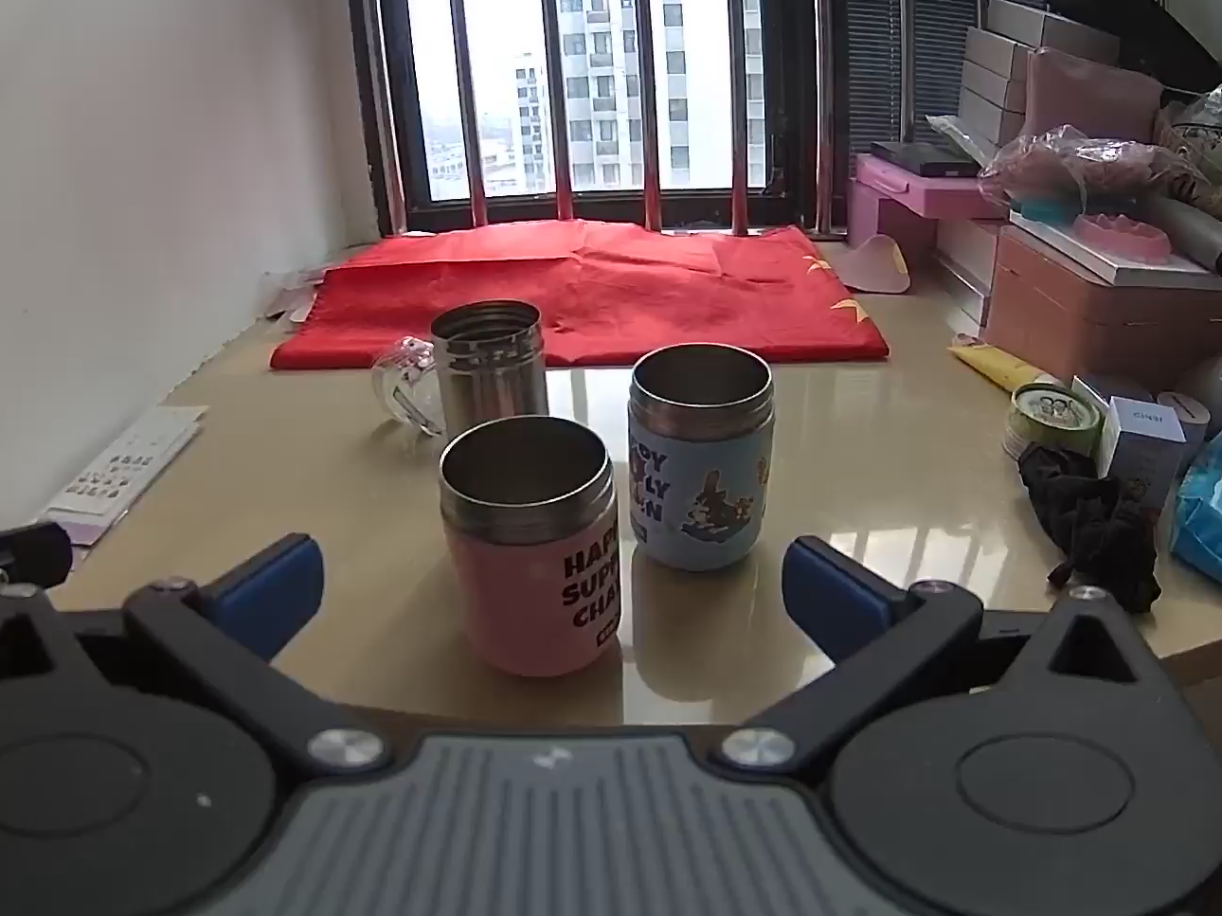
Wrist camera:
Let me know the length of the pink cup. 13.1 cm
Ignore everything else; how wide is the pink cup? 7.6 cm
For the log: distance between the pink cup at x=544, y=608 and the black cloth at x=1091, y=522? 33.9 cm
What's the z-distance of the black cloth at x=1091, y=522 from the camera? 33.9 cm
